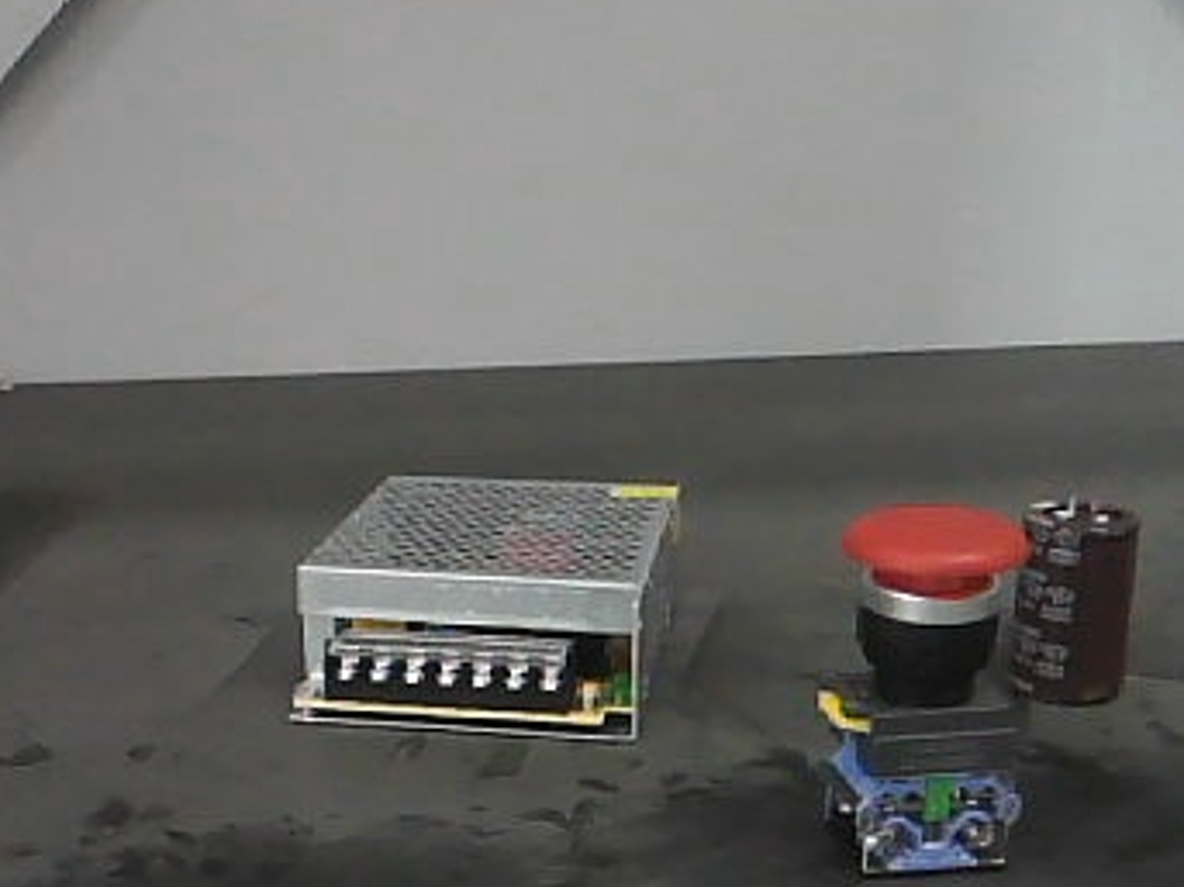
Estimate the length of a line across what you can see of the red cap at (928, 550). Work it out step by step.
Physical size: about 3.8 cm
Endpoints: (843, 550), (1026, 550)
Apparent size = 1026 - 843 = 183 px
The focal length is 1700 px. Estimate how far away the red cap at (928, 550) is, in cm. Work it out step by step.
Depth = focal length * physical size / apparent size = 1700 * 3.8 / 183 = 35.3 cm
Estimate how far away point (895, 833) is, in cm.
38.0
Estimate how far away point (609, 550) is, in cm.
48.9
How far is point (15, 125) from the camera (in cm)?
90.7
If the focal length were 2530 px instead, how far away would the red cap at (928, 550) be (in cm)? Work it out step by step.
Depth = focal length * physical size / apparent size = 2530 * 3.8 / 183 = 52.5 cm
